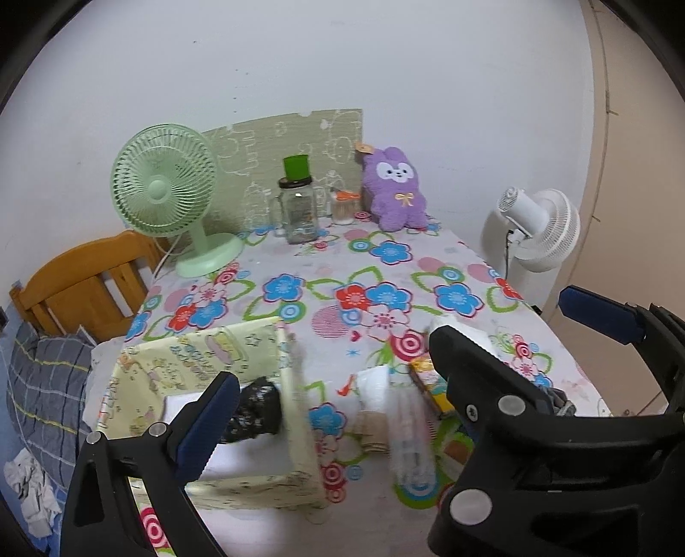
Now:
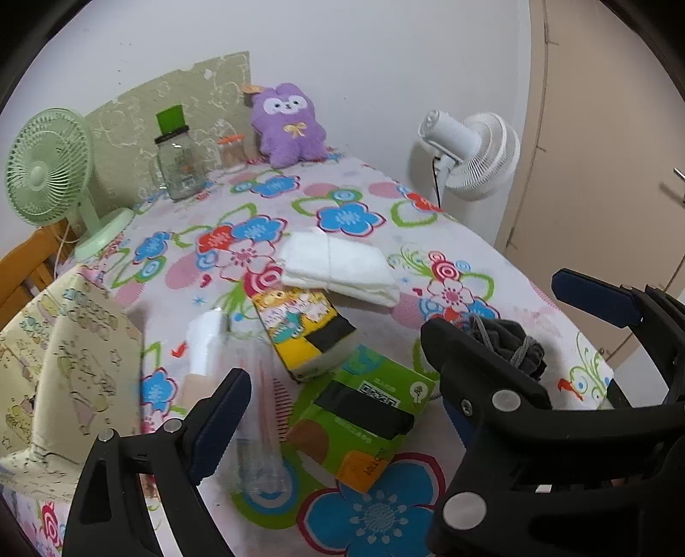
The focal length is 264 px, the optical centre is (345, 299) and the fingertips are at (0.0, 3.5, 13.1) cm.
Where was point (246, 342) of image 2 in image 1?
[401, 390]
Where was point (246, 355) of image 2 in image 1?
[402, 400]
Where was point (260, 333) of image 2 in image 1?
[410, 385]
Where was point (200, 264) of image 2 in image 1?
[345, 319]
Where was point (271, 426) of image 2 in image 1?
[426, 445]
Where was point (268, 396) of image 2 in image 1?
[421, 427]
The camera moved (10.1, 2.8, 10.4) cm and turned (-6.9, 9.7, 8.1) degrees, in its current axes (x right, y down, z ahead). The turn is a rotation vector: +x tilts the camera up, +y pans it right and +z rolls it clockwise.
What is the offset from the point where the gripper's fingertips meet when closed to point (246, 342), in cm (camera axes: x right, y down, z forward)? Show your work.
In image 1: (401, 390)
Lens distortion: too large to triangulate
Depth ~ 17.4 cm
Right of the camera ~ -6.9 cm
Down from the camera ~ 3.0 cm
From the fingertips = (right, down, depth) - fingertips = (-6.9, 3.0, 17.4) - (0.0, 3.5, 13.1) = (-6.9, -0.5, 4.3) cm
Is that point where the fingertips would close? no
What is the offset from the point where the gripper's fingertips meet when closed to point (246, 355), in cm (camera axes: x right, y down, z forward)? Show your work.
In image 1: (402, 400)
Lens distortion: too large to triangulate
Depth ~ 16.2 cm
Right of the camera ~ -6.5 cm
Down from the camera ~ 3.7 cm
From the fingertips = (right, down, depth) - fingertips = (-6.5, 3.7, 16.2) - (0.0, 3.5, 13.1) = (-6.5, 0.2, 3.1) cm
Is that point where the fingertips would close? no
